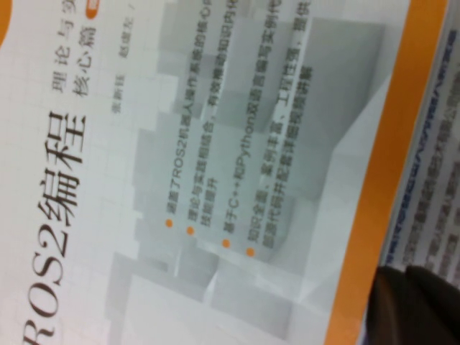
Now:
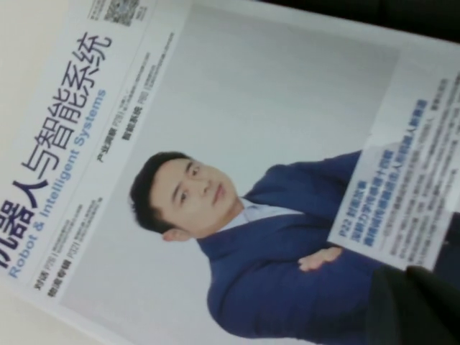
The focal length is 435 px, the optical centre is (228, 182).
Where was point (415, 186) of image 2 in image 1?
[447, 182]
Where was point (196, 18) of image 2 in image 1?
out of view
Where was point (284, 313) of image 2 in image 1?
out of view
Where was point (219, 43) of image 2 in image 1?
out of view
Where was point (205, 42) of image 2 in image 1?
out of view
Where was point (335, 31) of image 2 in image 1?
out of view
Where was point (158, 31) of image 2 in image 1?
out of view
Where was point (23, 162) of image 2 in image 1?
out of view
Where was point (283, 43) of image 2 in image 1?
out of view
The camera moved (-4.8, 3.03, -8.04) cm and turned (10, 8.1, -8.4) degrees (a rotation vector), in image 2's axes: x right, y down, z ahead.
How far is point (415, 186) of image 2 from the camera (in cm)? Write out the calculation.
In image 1: (447, 182)
Lens distortion: small
With the camera's turn undone = (447, 182) rotated by (-10, -8.1, 8.4) degrees = (371, 283)
Shift in y = 283 - 186 = 97 px
Pixels from centre = 283 - 182 = 101 px
Depth = (focal length * move down - pixels from centre * move ahead) / shift = (435 * 3.03 - 101 * (-8.04)) / 97 = (1318.05 - (-812.04)) / 97 = 2130.09 / 97 = 22.0 cm
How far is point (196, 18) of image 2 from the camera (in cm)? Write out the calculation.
In image 1: out of view, so can't triangulate
Depth ~ 26.9 cm
